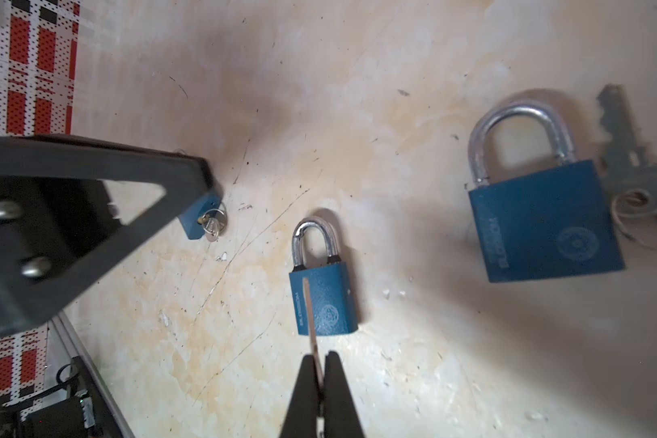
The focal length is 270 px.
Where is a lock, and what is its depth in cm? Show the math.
Pixel: (543, 222)
Endpoints: (514, 99), (557, 276)
Size in pixels = sqrt((557 - 514)^2 + (276 - 99)^2) = 182 px
Real size: about 6.3 cm
Depth = focal length * real size / size in pixels = 270 * 6.3 / 182 = 9.3 cm
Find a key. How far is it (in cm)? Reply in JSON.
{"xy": [632, 175], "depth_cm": 8.8}
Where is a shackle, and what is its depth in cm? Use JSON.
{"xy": [522, 106], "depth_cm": 10.3}
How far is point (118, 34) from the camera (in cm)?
36.2
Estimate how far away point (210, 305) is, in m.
0.230
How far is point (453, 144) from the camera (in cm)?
12.2
